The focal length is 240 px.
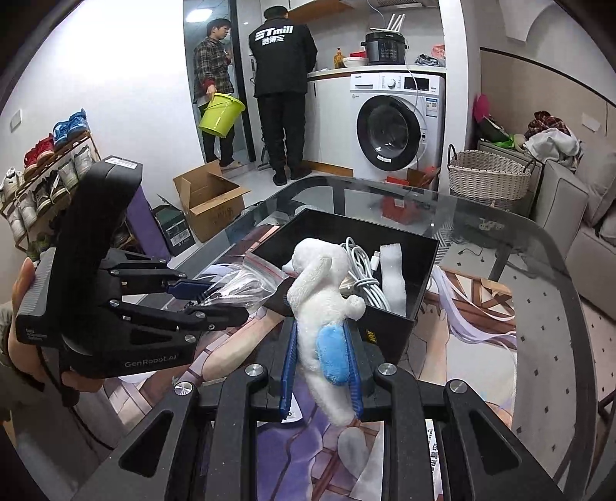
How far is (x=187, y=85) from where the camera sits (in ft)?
3.134

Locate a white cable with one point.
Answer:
(362, 269)

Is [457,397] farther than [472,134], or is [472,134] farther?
[472,134]

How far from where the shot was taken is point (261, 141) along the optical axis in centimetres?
207.0

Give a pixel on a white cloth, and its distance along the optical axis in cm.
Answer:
[393,277], 23.2 cm

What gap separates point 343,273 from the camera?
0.427ft

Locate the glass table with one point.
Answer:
(539, 269)

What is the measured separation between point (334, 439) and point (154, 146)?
159.2 cm

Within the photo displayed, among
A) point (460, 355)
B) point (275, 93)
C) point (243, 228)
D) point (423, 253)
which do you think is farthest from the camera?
point (275, 93)

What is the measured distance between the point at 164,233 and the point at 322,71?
1532 mm

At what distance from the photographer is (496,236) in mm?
402

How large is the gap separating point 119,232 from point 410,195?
4.297 feet

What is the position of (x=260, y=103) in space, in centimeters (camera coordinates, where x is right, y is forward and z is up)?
(-44.6, 146.0, 126.0)

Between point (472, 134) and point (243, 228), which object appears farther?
point (472, 134)

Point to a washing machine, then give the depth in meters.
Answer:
(397, 119), 1.118 meters

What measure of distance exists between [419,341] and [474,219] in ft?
1.247

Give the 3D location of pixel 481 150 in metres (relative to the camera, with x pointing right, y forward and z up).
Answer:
(0.943, 1.000, 0.675)

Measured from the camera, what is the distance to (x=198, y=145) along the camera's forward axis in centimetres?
123.1

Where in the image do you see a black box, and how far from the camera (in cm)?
(385, 335), 18.3 cm

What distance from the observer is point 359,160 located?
1466mm

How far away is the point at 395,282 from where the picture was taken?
0.227m

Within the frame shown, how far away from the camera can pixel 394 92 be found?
101.1 centimetres
